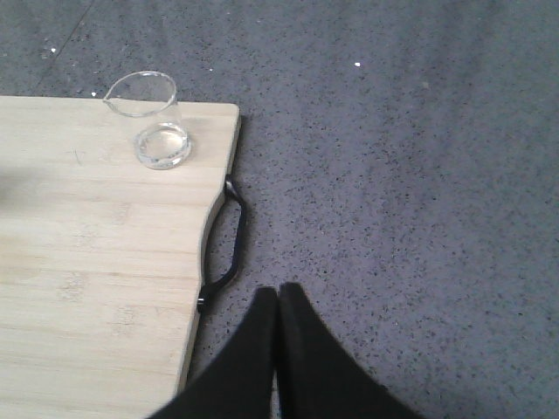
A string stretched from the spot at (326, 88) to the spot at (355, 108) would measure 4.0 centimeters.
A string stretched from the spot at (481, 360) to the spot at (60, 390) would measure 24.7 centimeters.
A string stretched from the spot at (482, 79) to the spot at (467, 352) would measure 27.7 centimeters.
